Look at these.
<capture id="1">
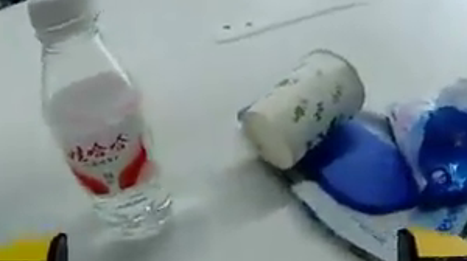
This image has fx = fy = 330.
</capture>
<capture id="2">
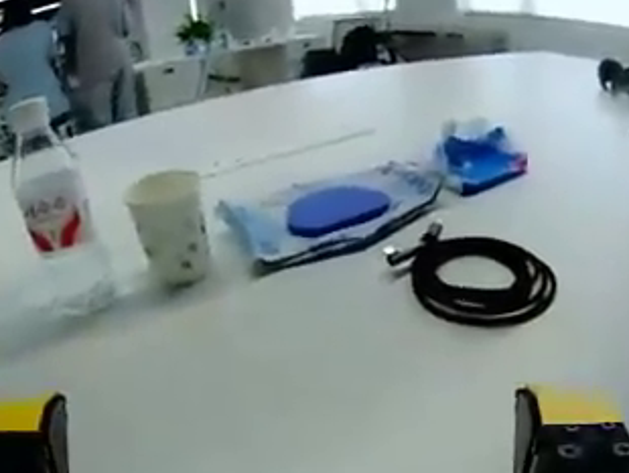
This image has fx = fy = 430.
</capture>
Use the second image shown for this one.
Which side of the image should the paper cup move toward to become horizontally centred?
right

